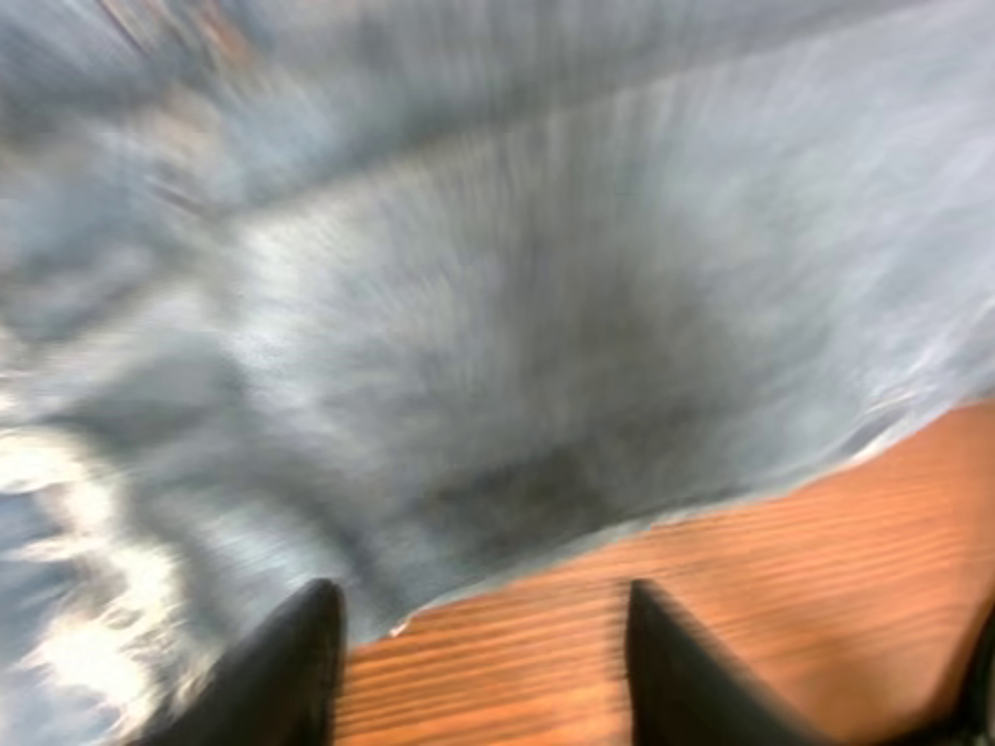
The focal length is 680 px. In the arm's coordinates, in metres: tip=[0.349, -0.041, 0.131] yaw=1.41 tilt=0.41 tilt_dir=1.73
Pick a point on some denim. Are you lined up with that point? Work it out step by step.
Denim: pixel (376, 293)
Where the gripper would land: (319, 345)
Gap right in the image ≈ 0.020 m
Gap up in the image ≈ 0.016 m
Image right, in the arm's axes = (cos(yaw), sin(yaw)) = (cos(1.41), sin(1.41)) = (0.160, 0.987)
Image up, in the arm's axes = (-sin(yaw), cos(yaw)) = (-0.987, 0.160)
Move = gap right × image right + gap up × image up = 0.020 × (0.160, 0.987) + 0.016 × (-0.987, 0.160) = (-0.013, 0.022) m
Goal = tip + move = (0.349, -0.041) + (-0.013, 0.022) = (0.336, -0.019) m
Distance to move = √((-0.013)² + 0.022²) = 0.026 m
Lined up (within 0.02 m)? 0.026 ≥ 0.02, so no
